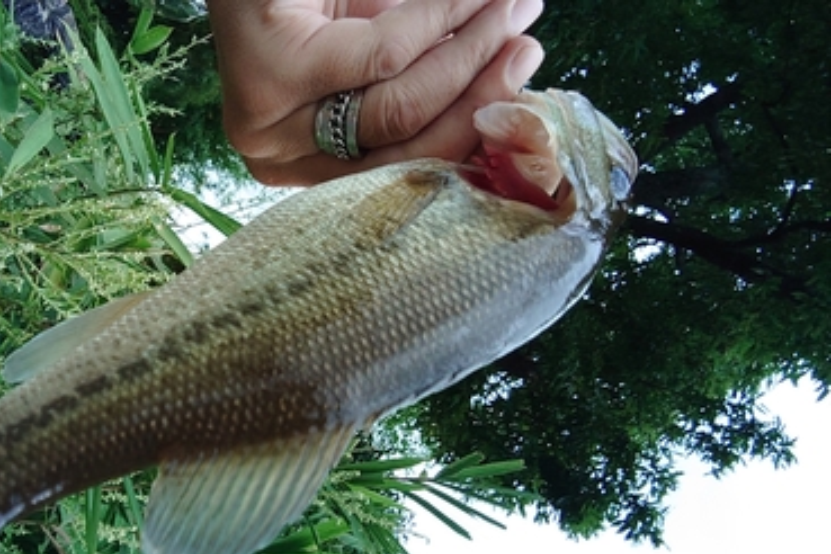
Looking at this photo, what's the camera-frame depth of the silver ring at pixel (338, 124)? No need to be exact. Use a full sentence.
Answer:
The silver ring at pixel (338, 124) is at a depth of 471 millimetres.
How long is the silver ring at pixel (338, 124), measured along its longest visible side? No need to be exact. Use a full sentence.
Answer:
Measured along its longest side, the silver ring at pixel (338, 124) is about 20 millimetres.
